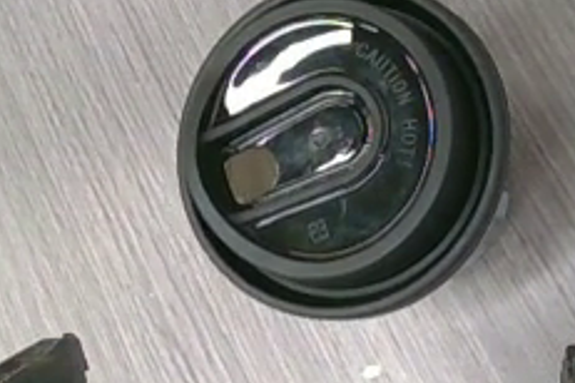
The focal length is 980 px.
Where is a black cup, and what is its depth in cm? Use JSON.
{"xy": [347, 128], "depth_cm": 24.1}
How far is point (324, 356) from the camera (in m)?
0.349
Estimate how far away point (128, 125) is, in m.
0.382
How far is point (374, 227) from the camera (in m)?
0.234
